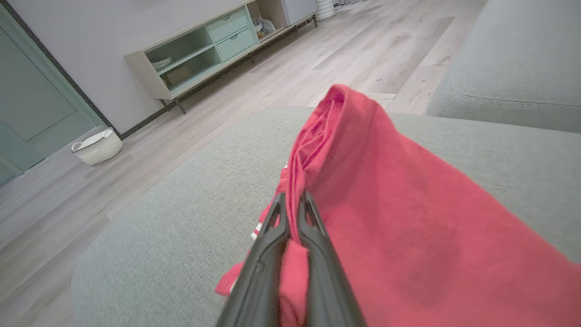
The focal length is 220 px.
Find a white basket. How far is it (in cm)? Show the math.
Location: (97, 146)
Opposite edges: (77, 157), (120, 138)
Apparent size = √((120 - 77)² + (157 - 138)²) = 47 px
True size ≈ 33.2 cm
Depth = focal length · true size / apparent size = 220 · 33.2 / 47 = 155.4 cm
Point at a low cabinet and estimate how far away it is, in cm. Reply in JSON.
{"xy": [204, 50], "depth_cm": 179.4}
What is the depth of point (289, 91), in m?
1.491
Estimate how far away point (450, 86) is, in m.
0.412
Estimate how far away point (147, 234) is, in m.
0.303
